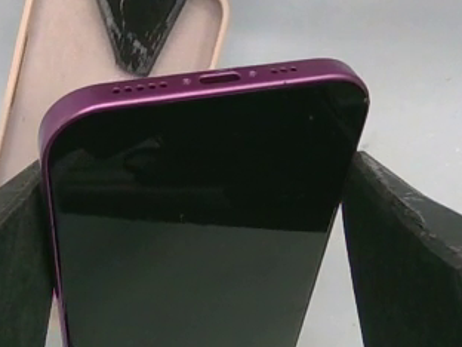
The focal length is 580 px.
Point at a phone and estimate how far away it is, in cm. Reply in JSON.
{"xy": [194, 186], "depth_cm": 12.4}
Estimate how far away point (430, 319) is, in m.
0.088
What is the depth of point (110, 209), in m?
0.121
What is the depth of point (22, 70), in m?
0.220
